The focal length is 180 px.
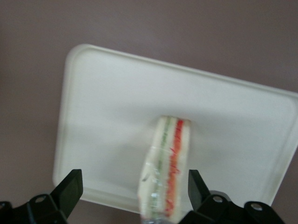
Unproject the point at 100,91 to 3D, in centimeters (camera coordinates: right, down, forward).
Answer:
(-8.1, -3.7, 29.0)

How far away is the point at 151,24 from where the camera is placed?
26.4 centimetres

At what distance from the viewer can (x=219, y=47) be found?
10.29 inches

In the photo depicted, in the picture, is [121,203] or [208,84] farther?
[121,203]

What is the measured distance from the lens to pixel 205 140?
0.957 ft

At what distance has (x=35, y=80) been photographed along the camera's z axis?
0.982 feet

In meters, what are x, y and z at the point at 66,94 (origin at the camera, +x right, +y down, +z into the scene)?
(-0.137, -0.032, 0.296)

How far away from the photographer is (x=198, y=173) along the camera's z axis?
0.138m

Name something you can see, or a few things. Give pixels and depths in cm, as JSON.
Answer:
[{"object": "sandwich", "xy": [168, 168], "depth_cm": 24.0}, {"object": "cream tray", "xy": [106, 107], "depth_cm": 29.5}]

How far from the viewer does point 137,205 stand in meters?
0.333

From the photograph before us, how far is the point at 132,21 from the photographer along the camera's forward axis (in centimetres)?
26.6

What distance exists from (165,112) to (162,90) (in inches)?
1.38

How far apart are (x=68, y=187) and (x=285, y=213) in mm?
366

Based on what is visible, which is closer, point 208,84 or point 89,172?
point 208,84

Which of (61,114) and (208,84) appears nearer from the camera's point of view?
(208,84)

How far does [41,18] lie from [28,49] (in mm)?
53

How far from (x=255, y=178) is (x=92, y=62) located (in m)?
0.326

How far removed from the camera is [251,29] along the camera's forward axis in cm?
25.3
